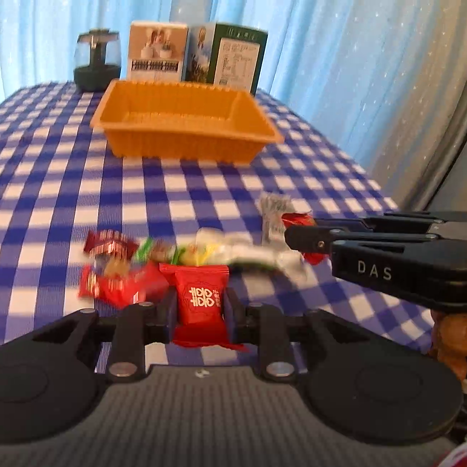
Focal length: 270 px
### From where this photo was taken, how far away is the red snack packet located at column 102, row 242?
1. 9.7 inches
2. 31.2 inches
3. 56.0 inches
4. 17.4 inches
1

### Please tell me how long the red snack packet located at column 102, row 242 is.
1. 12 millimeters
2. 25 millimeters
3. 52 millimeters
3

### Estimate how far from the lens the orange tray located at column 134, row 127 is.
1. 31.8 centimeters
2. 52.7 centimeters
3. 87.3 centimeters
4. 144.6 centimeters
1

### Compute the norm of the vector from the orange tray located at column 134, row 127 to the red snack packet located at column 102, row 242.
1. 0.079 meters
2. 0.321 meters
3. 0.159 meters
3

